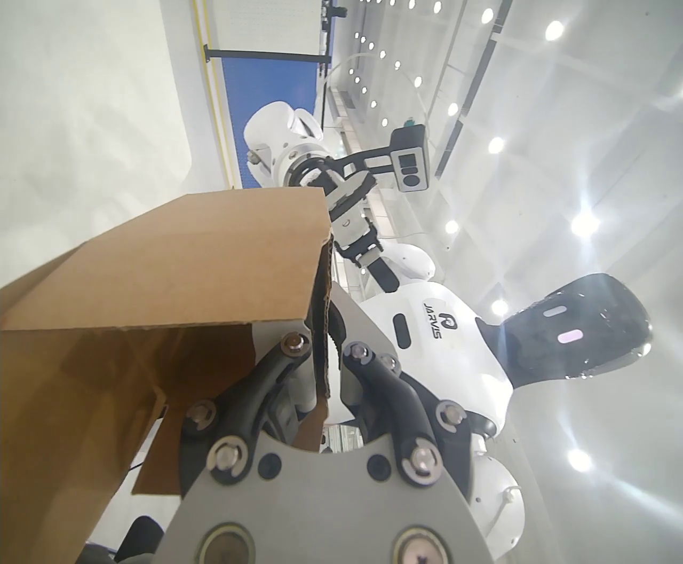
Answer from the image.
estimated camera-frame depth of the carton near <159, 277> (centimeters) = 8
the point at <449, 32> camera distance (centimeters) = 448
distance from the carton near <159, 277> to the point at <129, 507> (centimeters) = 177
